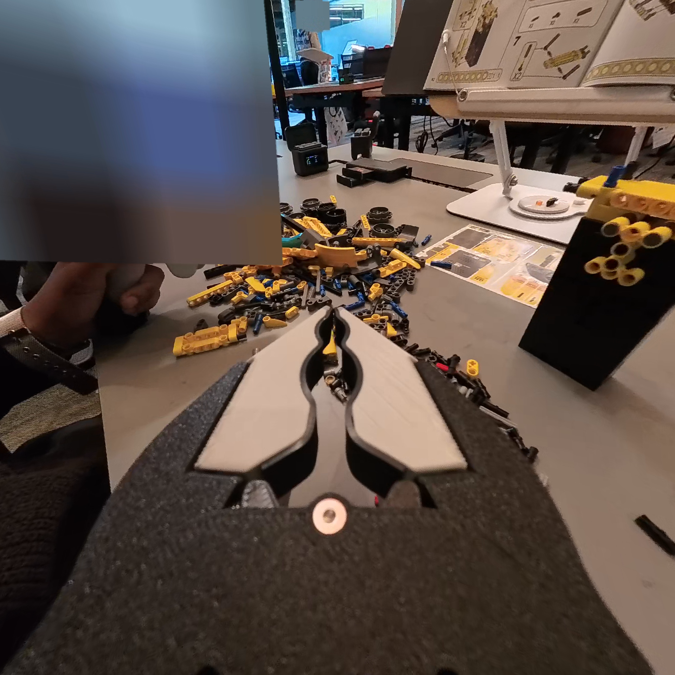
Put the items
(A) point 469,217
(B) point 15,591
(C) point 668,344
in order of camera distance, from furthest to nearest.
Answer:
(A) point 469,217 → (C) point 668,344 → (B) point 15,591

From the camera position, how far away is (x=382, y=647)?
0.038m

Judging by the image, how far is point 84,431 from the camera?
1.076 ft

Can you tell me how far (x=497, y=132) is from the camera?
1.219 feet

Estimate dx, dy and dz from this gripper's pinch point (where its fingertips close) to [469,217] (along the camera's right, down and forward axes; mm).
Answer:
(194, -162, 263)

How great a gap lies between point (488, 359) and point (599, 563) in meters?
0.128

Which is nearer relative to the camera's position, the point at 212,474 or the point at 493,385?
the point at 212,474

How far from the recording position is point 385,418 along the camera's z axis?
0.076 meters

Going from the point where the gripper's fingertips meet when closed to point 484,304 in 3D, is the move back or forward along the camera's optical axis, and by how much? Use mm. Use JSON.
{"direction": "forward", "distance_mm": 122}

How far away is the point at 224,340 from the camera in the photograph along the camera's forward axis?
0.846 ft

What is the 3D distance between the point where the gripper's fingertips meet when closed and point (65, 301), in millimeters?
245

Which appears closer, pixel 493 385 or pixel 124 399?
pixel 493 385

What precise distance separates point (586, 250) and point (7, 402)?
0.490m

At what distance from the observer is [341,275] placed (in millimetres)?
330

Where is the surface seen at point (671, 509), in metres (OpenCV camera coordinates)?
(0.170, 0.088, 0.145)

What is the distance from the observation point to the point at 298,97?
283.1cm

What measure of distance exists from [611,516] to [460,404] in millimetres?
143

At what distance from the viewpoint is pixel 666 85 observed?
0.225m

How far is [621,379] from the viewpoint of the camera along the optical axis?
7.92 inches

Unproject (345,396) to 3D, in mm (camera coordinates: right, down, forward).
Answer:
(6, 43, 207)

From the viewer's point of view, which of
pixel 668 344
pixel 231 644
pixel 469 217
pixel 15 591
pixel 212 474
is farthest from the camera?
pixel 469 217

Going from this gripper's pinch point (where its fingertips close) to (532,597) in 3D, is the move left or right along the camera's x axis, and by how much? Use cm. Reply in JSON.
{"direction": "right", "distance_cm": 2.9}

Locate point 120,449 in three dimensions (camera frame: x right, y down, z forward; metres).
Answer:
(-0.151, 0.078, 0.197)

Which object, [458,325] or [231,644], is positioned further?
[458,325]

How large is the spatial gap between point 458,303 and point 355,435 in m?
0.245

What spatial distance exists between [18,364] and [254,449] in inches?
12.57

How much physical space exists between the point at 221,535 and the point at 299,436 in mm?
26
